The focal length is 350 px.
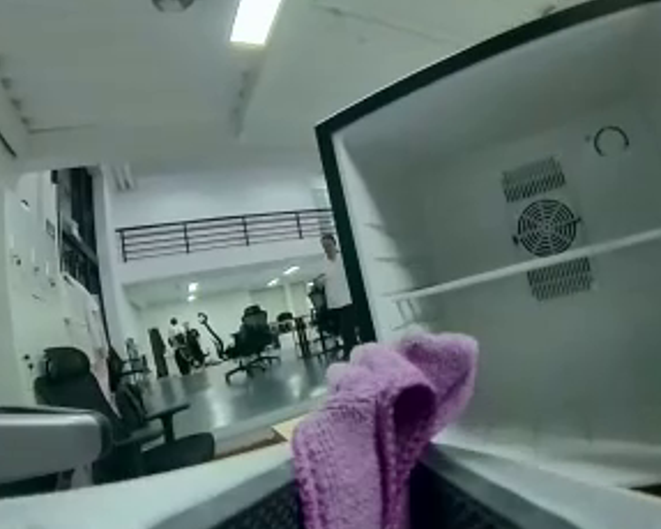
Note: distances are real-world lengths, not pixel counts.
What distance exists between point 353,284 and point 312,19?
90.41 inches

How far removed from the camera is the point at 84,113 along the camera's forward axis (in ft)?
7.64

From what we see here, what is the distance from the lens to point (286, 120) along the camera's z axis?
3150mm

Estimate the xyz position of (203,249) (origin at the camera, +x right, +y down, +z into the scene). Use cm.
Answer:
(-163.8, -19.4, 444.1)

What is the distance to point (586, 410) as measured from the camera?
36.5cm

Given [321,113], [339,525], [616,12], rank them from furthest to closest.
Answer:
[321,113] → [616,12] → [339,525]

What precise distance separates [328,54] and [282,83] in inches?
17.96

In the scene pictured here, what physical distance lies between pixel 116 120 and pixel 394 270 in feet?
9.97

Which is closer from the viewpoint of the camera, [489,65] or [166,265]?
[489,65]

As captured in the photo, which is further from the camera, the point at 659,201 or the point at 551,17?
the point at 659,201

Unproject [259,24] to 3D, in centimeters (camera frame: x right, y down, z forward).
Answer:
(-38.5, -120.5, 156.2)

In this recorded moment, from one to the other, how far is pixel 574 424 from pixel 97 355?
10.846 ft

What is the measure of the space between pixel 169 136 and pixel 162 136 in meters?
0.06

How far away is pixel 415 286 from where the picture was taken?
0.45 m

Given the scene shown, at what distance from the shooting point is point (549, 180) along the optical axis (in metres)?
0.42

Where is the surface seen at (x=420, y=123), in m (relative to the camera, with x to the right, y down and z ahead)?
(0.101, -0.165, 0.377)

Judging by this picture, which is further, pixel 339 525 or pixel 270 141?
pixel 270 141

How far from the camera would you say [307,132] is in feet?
11.11

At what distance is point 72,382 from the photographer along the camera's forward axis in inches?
56.80

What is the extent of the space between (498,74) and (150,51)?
2440 mm

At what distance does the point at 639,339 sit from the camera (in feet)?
1.14

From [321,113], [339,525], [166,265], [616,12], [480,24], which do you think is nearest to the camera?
[339,525]

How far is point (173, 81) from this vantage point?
2.30 meters
